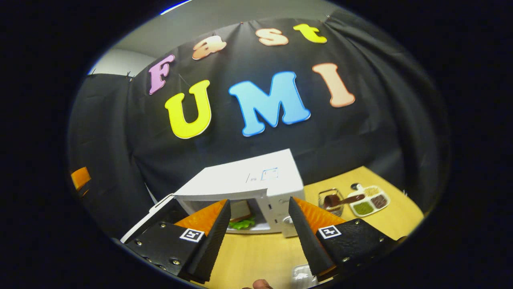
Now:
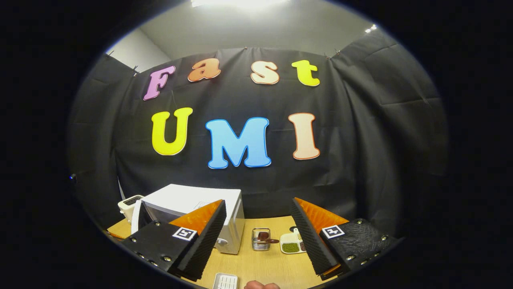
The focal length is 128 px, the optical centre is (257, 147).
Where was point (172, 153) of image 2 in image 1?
[198, 132]
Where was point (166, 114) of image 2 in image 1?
[180, 95]
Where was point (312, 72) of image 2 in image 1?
[316, 32]
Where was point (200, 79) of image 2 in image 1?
[207, 54]
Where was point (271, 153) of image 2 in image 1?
[307, 104]
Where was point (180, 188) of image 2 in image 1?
[216, 169]
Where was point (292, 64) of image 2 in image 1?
[294, 28]
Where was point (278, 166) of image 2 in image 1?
[318, 118]
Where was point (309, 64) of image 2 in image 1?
[309, 27]
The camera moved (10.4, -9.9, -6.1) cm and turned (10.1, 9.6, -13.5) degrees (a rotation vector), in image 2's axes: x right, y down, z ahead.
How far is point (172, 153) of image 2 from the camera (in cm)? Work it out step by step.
Match in image 1: (198, 132)
Lens distortion: too large to triangulate
Depth by eye ≈ 60.3 cm
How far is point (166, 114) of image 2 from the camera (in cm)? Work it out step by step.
Match in image 1: (180, 95)
Lens distortion: too large to triangulate
Depth by eye ≈ 60.1 cm
